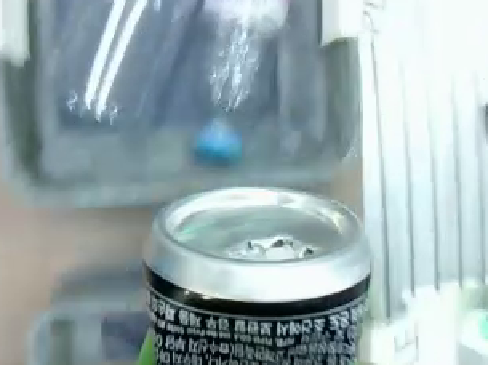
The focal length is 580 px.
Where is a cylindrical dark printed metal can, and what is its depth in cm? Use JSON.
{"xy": [255, 344], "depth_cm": 10.2}
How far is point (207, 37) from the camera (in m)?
0.415
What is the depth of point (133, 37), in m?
0.404
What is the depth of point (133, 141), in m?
0.400
